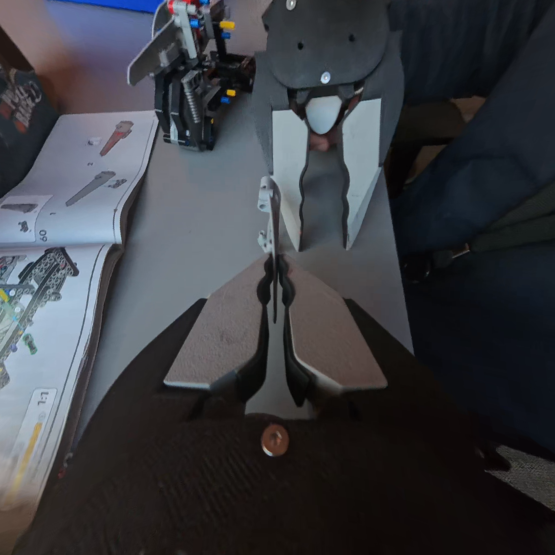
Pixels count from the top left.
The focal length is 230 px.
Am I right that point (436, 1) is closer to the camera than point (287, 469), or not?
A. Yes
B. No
B
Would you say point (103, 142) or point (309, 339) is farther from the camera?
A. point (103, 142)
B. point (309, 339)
A
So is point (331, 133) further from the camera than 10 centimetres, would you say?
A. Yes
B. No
A
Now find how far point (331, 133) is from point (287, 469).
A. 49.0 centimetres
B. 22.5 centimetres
B
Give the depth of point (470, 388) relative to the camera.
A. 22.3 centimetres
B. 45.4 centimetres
A
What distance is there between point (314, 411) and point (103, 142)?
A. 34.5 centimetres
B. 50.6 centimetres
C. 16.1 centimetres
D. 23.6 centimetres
A
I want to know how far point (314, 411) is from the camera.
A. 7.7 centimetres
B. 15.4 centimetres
B
